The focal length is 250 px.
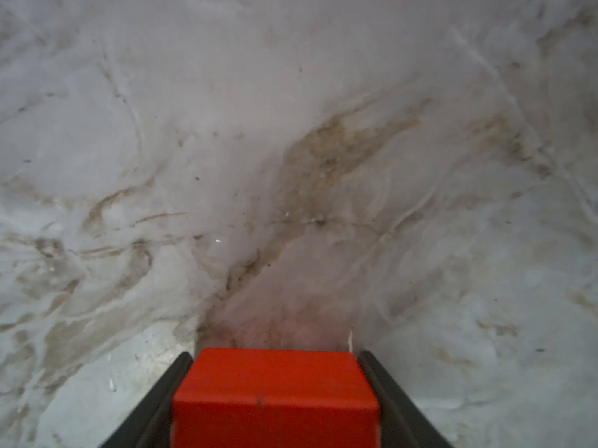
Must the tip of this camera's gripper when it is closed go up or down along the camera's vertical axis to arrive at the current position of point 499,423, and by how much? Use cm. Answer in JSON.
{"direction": "down", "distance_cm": 2.6}

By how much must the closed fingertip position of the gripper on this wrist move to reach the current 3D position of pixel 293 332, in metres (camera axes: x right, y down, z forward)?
(0.007, -0.010, 0.006)

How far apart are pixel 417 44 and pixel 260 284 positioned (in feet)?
0.328

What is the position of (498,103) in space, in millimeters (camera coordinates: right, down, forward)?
(71, -41, 98)

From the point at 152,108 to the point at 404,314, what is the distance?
12.0 centimetres

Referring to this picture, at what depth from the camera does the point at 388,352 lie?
0.104 metres

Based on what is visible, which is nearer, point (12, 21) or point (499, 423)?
point (12, 21)

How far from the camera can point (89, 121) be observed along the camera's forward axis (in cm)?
8.6

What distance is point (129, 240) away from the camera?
91 mm

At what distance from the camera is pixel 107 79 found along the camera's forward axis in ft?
0.280

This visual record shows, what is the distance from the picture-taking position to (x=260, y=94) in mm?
91

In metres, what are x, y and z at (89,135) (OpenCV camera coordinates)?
(-0.078, -0.031, 0.087)

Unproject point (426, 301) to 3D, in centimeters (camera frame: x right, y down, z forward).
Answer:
(4.9, 2.8, 10.3)

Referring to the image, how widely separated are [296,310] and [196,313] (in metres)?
0.039

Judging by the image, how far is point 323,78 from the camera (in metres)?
0.092

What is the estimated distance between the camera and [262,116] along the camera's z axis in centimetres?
9.1

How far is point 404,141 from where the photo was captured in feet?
0.317

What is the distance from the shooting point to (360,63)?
0.093 metres

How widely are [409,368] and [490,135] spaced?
89mm

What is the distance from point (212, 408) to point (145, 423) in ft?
0.058

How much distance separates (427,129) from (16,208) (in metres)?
0.158

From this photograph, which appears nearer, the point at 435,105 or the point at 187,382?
the point at 187,382

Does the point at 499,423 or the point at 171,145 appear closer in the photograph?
the point at 171,145

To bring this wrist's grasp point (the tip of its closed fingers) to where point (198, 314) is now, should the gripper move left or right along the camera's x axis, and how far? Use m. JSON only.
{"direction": "left", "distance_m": 0.030}

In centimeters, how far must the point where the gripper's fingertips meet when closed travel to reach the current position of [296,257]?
3.9
